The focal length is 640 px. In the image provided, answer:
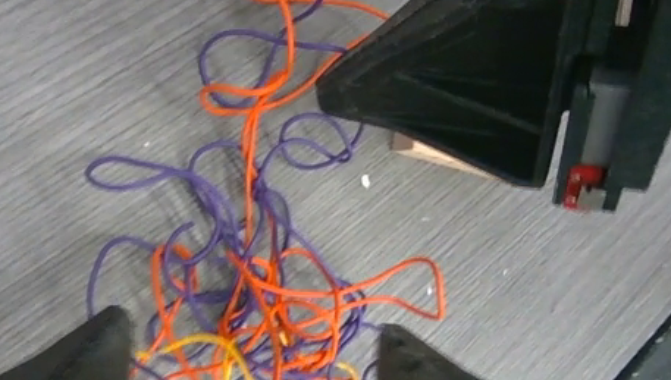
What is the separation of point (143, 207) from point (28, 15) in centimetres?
7.2

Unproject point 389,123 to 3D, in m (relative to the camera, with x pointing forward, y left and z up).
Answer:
(0.219, -0.017, 0.022)

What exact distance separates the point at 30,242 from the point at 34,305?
2.1cm

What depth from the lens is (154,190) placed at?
0.731 feet

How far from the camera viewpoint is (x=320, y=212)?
0.26 metres

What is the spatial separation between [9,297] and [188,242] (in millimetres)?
65

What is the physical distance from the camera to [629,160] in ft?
0.54

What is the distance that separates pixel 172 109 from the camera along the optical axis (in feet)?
0.74

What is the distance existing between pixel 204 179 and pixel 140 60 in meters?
0.05

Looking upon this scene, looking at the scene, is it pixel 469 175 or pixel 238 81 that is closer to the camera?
pixel 238 81

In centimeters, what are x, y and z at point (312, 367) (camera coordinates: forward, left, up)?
(25.5, 1.0, -7.3)

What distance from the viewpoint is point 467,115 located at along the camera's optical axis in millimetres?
203

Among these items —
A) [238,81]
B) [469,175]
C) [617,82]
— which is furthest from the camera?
[469,175]

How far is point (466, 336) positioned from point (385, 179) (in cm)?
9.0

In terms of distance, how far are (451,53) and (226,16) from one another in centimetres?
9.4

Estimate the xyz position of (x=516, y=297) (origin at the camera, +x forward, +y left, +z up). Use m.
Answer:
(0.329, -0.090, -0.055)

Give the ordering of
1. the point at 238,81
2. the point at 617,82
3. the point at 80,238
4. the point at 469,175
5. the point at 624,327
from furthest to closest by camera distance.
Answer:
the point at 624,327 > the point at 469,175 > the point at 238,81 > the point at 80,238 > the point at 617,82

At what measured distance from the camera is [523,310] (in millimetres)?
332

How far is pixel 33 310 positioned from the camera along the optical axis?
0.20 m

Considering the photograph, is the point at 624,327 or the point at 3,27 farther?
the point at 624,327

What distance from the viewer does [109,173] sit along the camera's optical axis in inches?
8.39

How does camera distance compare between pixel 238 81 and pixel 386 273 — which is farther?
pixel 386 273

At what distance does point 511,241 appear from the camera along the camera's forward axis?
12.85 inches
